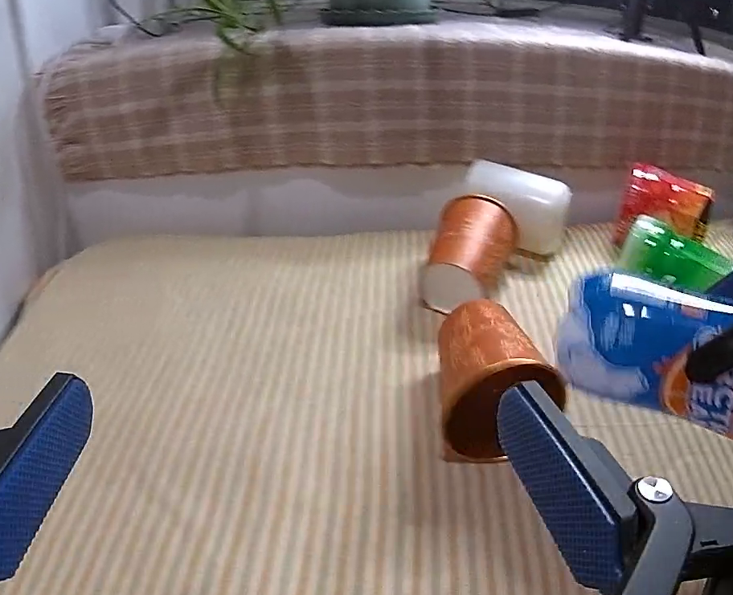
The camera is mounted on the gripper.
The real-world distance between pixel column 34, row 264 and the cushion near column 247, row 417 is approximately 0.344 meters.
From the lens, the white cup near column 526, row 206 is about 0.425 meters away.
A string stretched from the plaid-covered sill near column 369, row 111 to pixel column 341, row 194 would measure 0.094 meters.
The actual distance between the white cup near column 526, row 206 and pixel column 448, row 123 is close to 0.113 meters.
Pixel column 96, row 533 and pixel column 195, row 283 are 0.253 meters apart.
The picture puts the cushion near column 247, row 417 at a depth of 0.301 meters.
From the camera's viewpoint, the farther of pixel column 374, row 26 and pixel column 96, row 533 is pixel column 374, row 26.
